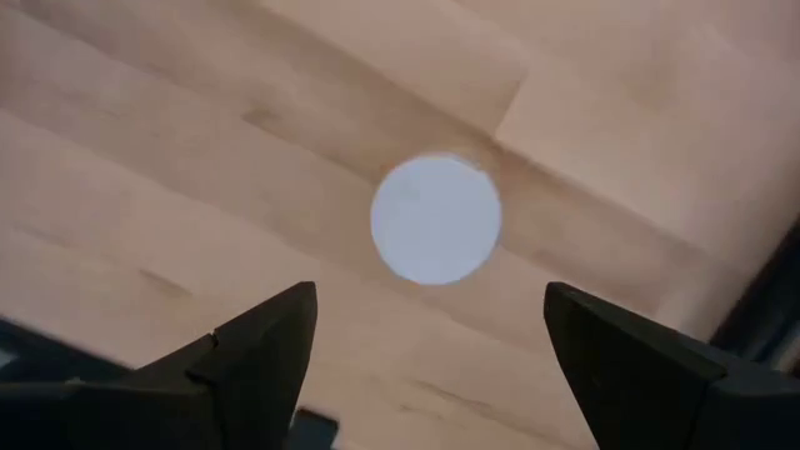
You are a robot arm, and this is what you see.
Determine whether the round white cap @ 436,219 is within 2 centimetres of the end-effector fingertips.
Nope
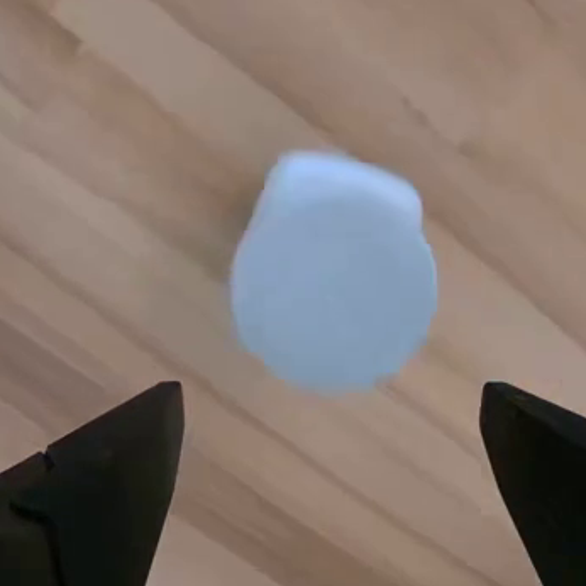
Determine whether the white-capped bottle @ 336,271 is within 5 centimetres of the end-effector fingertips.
Yep
